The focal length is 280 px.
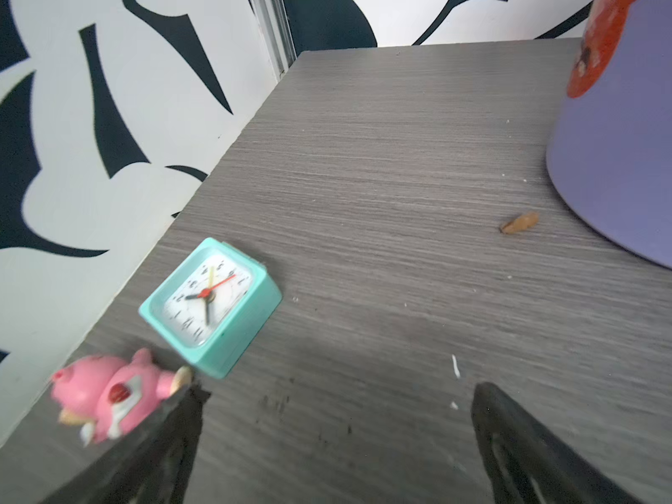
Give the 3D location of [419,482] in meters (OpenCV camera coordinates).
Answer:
(0.036, 0.093, 0.125)

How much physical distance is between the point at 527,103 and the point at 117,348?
385mm

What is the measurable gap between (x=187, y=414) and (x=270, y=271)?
0.119 meters

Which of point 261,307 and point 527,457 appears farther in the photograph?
point 261,307

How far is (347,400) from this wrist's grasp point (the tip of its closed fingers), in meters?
0.056

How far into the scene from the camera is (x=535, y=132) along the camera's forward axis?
0.238m

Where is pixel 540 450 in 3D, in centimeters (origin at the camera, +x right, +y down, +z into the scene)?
(4.8, 4.4, 6.8)

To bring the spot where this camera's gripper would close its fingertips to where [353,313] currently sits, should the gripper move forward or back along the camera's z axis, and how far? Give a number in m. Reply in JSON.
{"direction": "forward", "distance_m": 0.076}

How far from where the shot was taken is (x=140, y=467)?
6.9 cm

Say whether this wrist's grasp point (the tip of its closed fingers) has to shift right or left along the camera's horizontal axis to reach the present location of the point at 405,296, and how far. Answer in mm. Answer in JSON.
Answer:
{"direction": "right", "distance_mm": 43}

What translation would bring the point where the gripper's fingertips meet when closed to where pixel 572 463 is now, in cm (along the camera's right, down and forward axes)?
(5.3, -0.4, -3.3)

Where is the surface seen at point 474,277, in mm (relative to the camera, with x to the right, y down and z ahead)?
(84, 14, 173)

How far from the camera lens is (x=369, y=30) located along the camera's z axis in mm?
403

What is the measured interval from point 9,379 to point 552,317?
1.214 ft

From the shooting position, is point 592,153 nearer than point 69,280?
Yes

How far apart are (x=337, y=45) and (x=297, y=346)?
0.443 m

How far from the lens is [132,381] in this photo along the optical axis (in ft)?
0.480

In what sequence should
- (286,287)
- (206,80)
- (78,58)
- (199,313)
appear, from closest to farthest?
1. (199,313)
2. (286,287)
3. (78,58)
4. (206,80)

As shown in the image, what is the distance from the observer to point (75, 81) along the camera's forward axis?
8.59 inches

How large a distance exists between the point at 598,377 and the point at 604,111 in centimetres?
12.5

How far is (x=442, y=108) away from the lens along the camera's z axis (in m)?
0.283

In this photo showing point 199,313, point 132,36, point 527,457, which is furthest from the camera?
point 132,36

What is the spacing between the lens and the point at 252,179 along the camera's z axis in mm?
271

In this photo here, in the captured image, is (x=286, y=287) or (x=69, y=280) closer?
(x=286, y=287)

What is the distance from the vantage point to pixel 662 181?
0.427 feet

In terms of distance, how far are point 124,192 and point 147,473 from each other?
0.273 meters

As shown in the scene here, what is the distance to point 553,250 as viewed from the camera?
174mm
